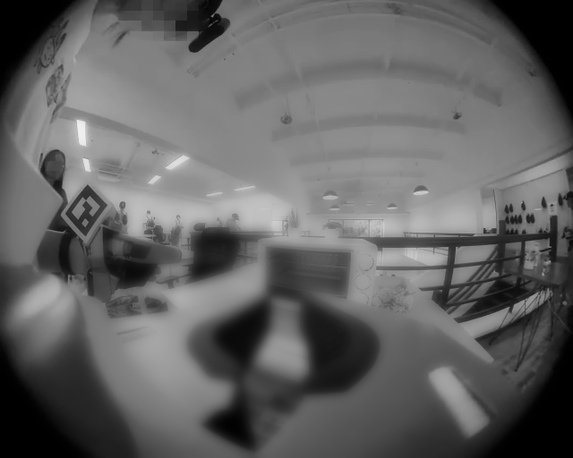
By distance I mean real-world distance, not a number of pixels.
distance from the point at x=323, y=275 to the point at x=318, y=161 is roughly 4.41 meters
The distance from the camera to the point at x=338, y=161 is 4.06 meters.
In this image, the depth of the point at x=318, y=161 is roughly 4.20 meters.
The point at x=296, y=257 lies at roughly 0.72 meters from the camera.
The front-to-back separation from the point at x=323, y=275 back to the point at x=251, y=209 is 5.16 meters.
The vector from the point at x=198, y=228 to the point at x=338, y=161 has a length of 4.45 meters.
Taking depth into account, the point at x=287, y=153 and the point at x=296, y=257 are 4.24 meters apart.
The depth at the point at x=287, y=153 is 4.10 meters.
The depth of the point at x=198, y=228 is 2.46 meters.
